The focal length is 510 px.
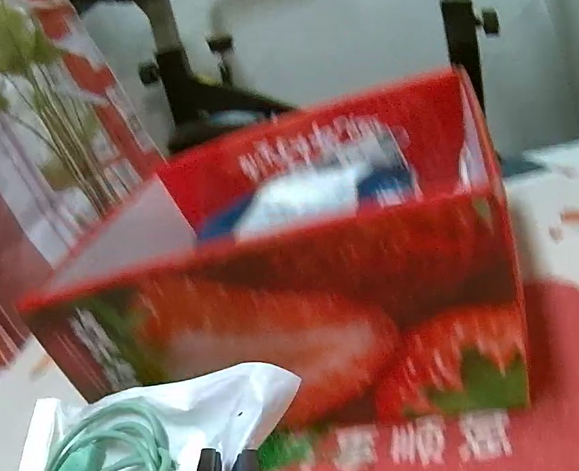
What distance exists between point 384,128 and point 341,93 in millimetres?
897

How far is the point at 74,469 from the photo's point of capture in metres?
0.158

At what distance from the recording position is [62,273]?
0.358m

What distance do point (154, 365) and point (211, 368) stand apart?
0.134ft

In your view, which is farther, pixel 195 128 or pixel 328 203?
pixel 195 128

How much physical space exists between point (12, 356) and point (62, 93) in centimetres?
46.5

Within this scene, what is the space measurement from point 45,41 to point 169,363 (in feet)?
2.465

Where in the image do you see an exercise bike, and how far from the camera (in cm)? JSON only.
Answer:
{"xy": [176, 77], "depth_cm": 104.3}

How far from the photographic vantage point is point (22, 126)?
70.8 centimetres

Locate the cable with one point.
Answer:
[109, 447]

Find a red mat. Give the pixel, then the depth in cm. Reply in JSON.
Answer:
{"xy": [576, 412], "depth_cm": 22.2}

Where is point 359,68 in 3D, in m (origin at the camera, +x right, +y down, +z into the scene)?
(0.179, -0.422, 1.226)

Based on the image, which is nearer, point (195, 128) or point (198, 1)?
point (195, 128)

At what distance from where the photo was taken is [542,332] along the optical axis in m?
0.282

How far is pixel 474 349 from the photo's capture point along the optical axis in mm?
229

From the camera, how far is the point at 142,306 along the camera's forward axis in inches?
10.74

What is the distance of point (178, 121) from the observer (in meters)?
1.100

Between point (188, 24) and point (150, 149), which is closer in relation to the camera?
point (150, 149)

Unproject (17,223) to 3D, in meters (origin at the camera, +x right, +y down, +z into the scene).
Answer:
(-0.385, -0.031, 0.659)

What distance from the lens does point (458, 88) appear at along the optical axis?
0.382 m
